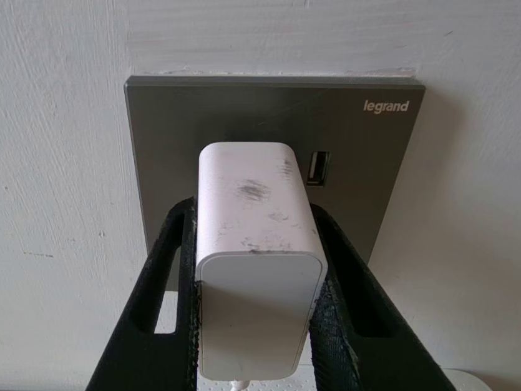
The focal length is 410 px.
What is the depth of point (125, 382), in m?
0.071
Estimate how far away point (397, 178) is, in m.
0.151
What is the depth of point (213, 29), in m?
0.123
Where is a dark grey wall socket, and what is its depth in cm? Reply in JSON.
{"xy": [363, 150], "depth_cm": 13.6}
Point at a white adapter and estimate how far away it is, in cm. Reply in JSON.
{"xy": [250, 205], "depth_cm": 10.4}
